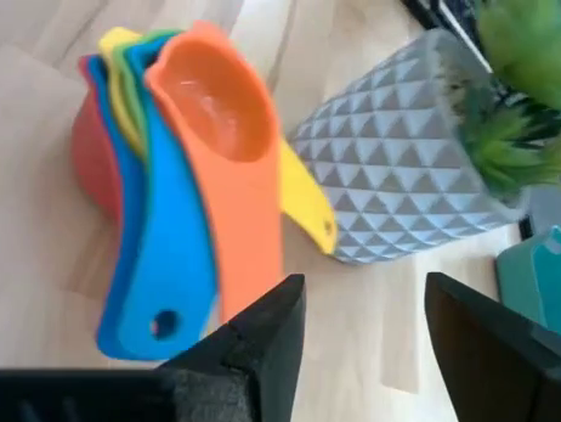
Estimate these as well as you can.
How far does the arm still need to advance before the fingertips are even with the red cup at (90,153)? Report lengths in inches. Roughly is fine. Just the number.
3

Give me the in-plane correction for aiming the gripper at the red cup at (90,153). Report lengths in inches. Roughly is fine.
left 4; up 1

I want to know the distance between the gripper fingertips and the light blue handle at (154,263). Report lengths in inches. Roughly is fine. Just the number.
3

